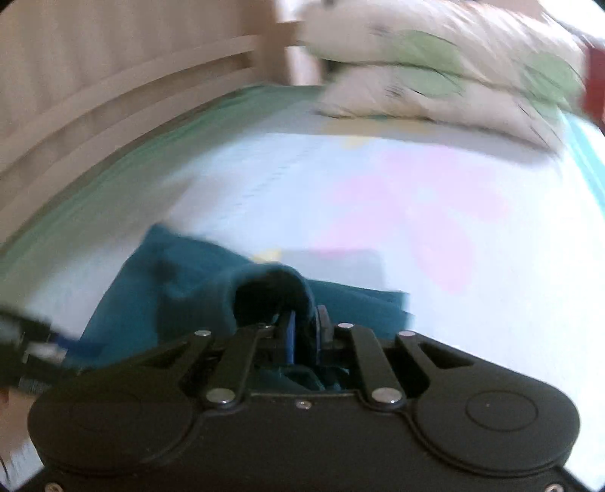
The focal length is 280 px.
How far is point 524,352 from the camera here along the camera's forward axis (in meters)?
0.158

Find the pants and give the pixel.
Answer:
[189,295]

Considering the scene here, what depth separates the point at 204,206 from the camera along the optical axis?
390mm

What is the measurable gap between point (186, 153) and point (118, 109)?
27.6 cm

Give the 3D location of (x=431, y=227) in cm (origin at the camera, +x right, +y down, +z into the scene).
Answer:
(13.0, -2.8, 27.6)

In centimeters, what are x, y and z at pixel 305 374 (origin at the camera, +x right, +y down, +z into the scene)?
(-0.1, 5.4, 12.1)

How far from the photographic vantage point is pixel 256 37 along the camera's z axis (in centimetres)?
86.9

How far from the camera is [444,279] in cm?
22.6

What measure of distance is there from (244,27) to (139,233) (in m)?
0.992

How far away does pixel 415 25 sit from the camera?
335mm

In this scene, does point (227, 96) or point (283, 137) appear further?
point (227, 96)

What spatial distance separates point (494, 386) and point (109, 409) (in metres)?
0.090

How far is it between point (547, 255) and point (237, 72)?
1.074 meters

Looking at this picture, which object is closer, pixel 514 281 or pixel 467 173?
pixel 514 281

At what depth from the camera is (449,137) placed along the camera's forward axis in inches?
16.95

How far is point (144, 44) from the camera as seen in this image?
1.833ft

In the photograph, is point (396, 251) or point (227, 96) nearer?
point (396, 251)

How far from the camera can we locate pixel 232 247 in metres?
0.309
